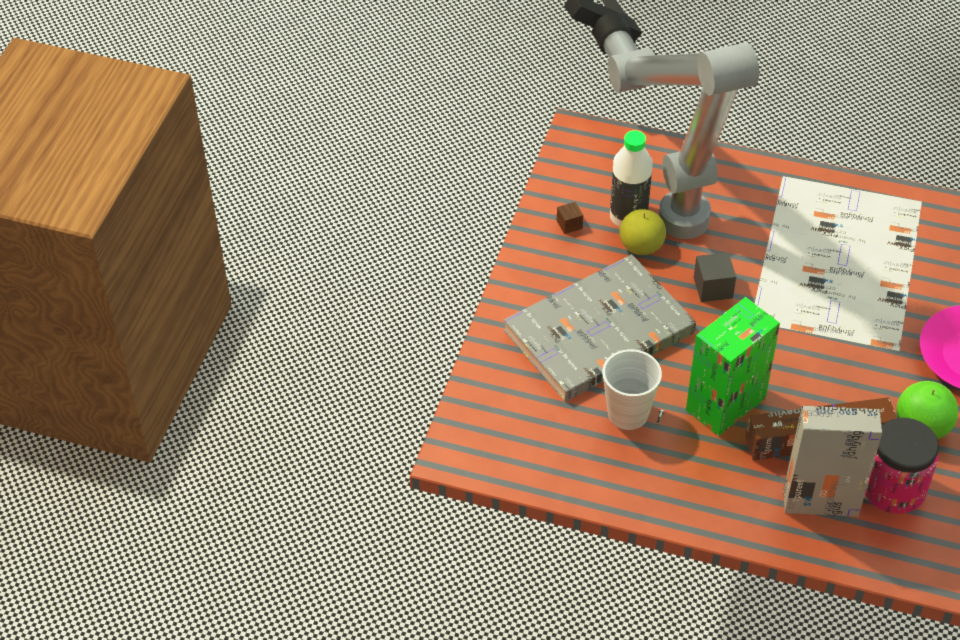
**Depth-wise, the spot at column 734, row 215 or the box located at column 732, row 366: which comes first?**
the box located at column 732, row 366

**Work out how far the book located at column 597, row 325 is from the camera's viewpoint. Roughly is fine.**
about 2.5 m

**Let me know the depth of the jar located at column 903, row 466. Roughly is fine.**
about 2.2 m

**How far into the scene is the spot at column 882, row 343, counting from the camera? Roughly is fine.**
about 2.5 m

